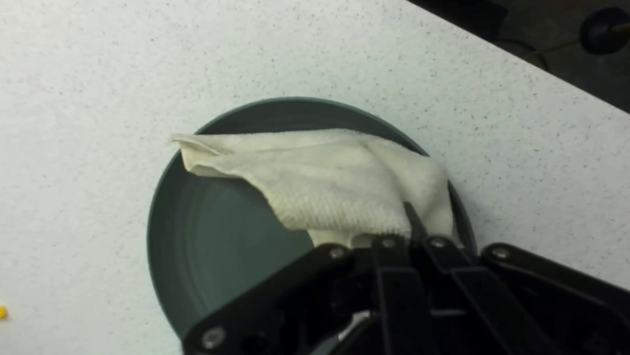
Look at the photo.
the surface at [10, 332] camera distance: 41 centimeters
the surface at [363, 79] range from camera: 28 centimeters
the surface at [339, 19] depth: 27 centimeters
